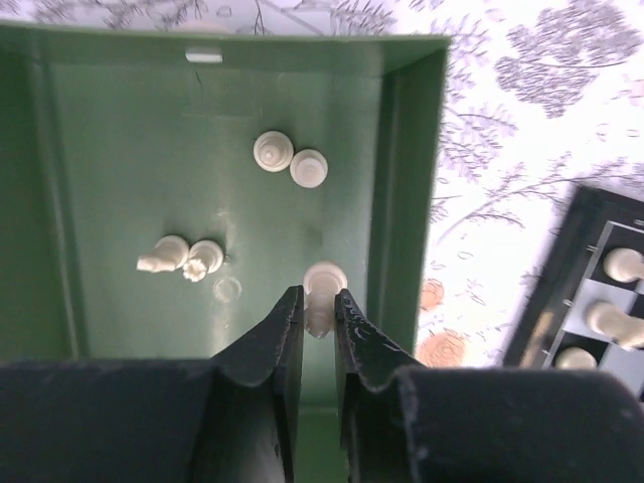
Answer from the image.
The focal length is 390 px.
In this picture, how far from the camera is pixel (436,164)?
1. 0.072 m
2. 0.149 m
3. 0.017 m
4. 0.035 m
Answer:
2
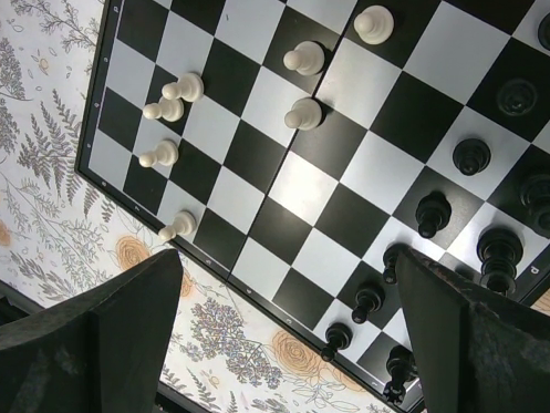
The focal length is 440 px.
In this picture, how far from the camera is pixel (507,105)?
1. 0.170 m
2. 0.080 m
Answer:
1
